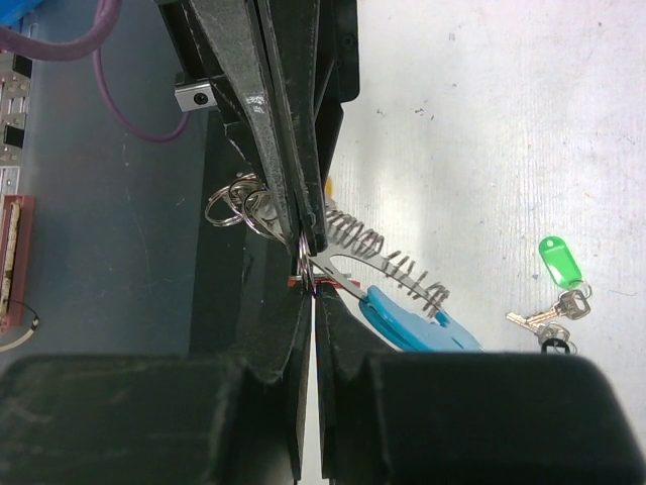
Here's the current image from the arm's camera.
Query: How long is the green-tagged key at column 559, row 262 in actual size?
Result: 4.8 centimetres
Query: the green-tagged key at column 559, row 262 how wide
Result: 2.2 centimetres
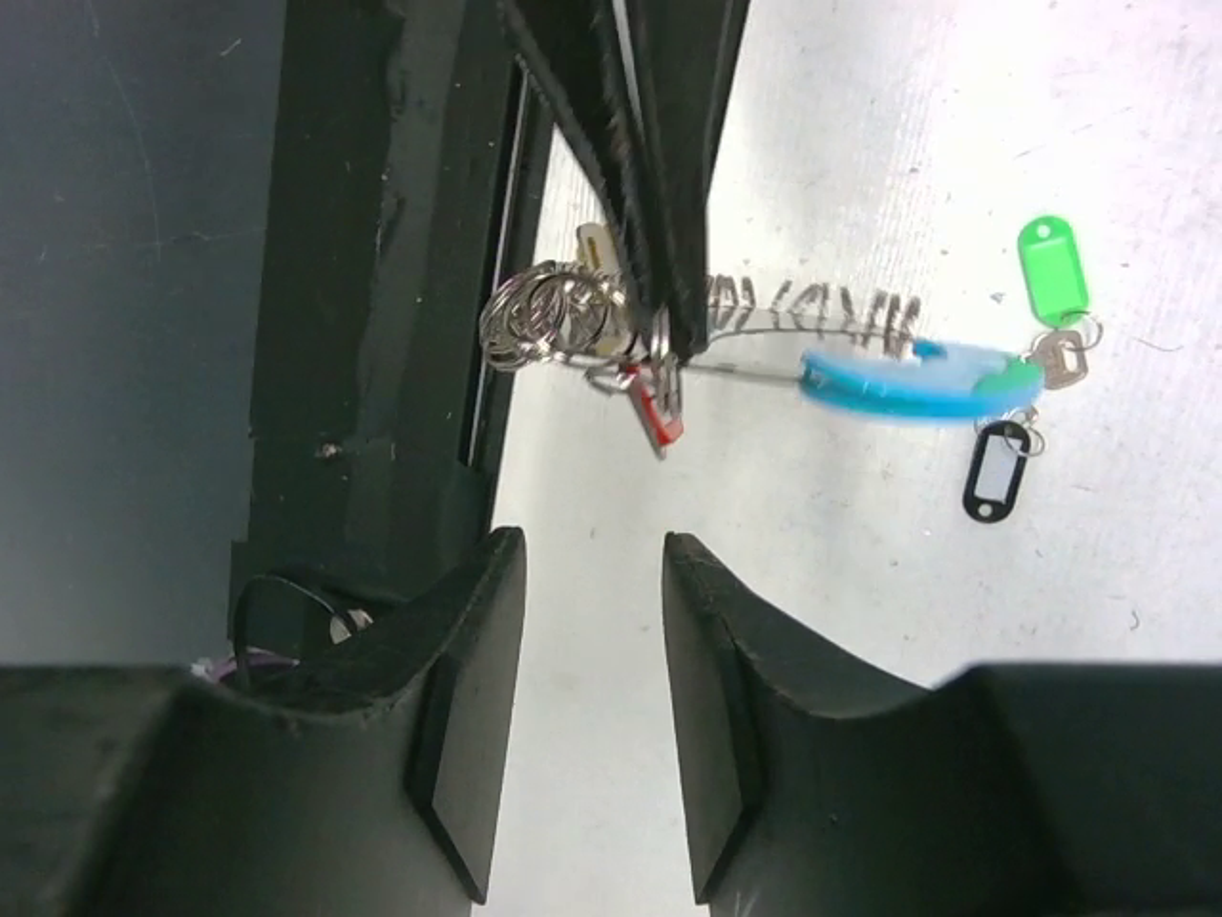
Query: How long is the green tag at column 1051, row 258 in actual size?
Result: 4.8 centimetres
